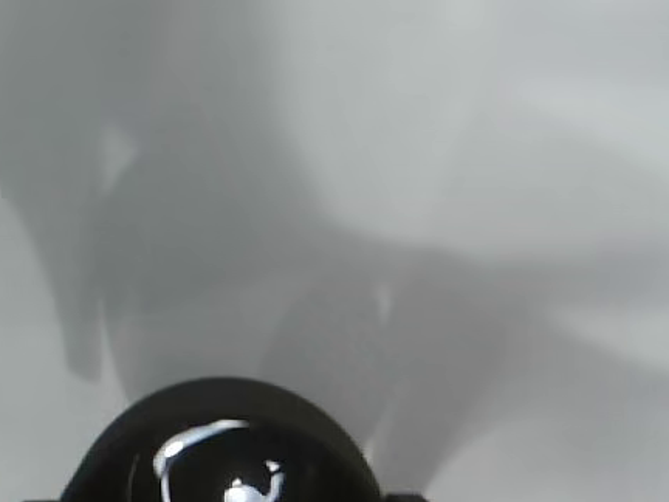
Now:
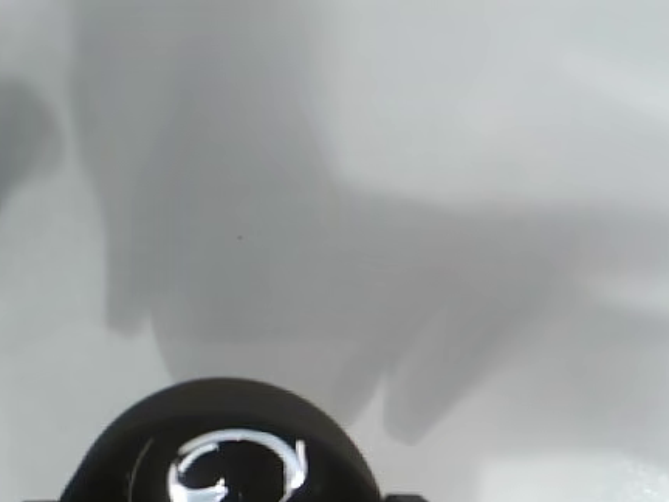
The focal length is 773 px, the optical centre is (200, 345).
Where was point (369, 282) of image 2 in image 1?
[264, 217]
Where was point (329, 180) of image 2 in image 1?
[198, 116]
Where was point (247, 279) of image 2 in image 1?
[141, 242]
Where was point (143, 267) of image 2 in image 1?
[38, 252]
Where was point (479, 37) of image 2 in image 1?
out of view
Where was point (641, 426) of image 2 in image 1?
[585, 310]
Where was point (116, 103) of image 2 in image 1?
out of view
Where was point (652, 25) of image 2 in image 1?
out of view
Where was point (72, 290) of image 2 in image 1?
out of view
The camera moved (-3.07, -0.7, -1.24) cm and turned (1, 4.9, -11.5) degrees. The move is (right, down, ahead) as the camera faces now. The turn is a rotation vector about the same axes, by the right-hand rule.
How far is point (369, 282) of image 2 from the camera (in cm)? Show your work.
In image 1: (264, 217)
Lens distortion: small
Corrected for the turn = (264, 217) rotated by (-1, -4.9, 11.5) degrees = (221, 240)
Disparity in x = 221 - 369 = -148 px
Pixels from centre = 221 - 200 = 21 px
Depth = (focal length × move right - pixels from centre × move ahead) / disparity = (773 × (-3.07) - 21 × (-1.24)) / (-148) = (-2373.11 - (-26.04)) / (-148) = -2347.07 / (-148) = 15.9 cm
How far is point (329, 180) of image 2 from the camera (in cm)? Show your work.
In image 1: (198, 116)
Lens distortion: small
Corrected for the turn = (198, 116) rotated by (-1, -4.9, 11.5) degrees = (177, 128)
Disparity in x = 177 - 329 = -152 px
Pixels from centre = 177 - 200 = -23 px
Depth = (focal length × move right - pixels from centre × move ahead) / disparity = (773 × (-3.07) - (-23) × (-1.24)) / (-152) = (-2373.11 - 28.52) / (-152) = -2401.63 / (-152) = 15.8 cm
